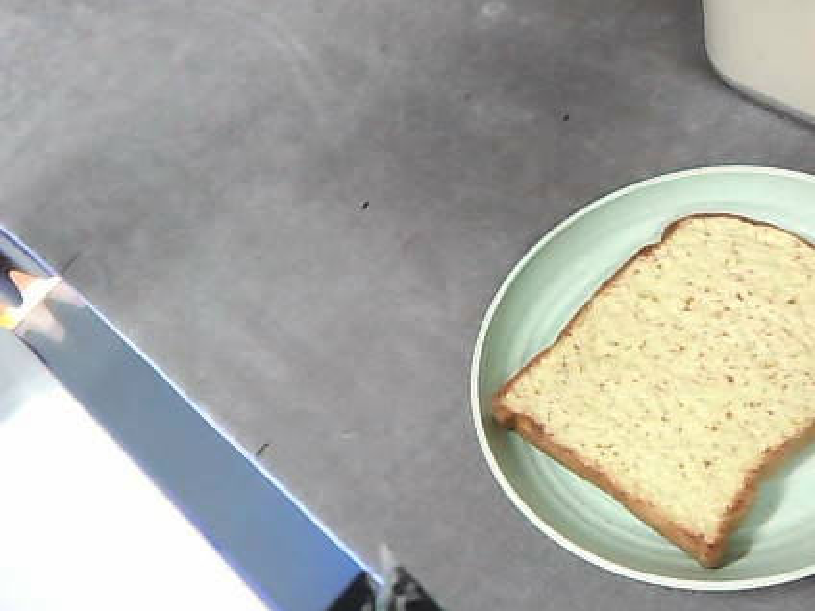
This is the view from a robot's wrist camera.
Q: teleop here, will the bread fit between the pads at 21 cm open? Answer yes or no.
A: Yes.
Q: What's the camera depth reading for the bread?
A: Approx. 36.6 cm.
